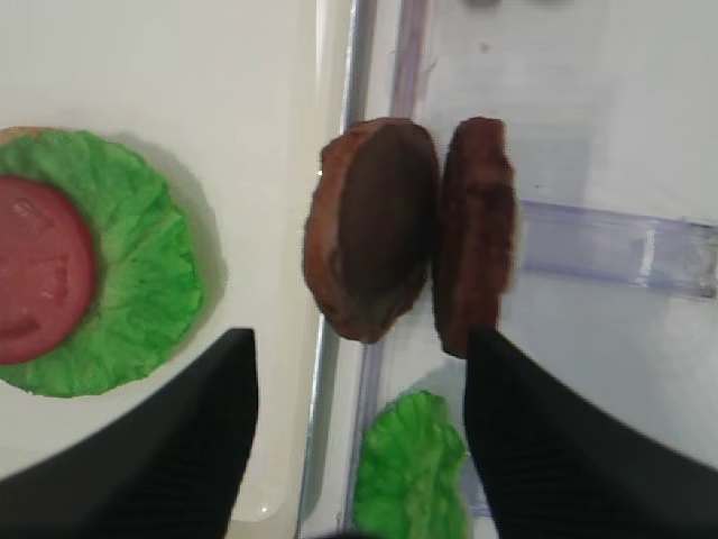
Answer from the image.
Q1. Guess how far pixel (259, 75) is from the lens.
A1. approximately 0.255 m

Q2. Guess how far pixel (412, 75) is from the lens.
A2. approximately 0.254 m

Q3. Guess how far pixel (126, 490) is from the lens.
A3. approximately 0.061 m

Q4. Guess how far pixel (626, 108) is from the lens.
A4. approximately 0.250 m

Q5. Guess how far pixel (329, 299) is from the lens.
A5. approximately 0.188 m

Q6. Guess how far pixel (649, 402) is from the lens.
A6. approximately 0.270 m

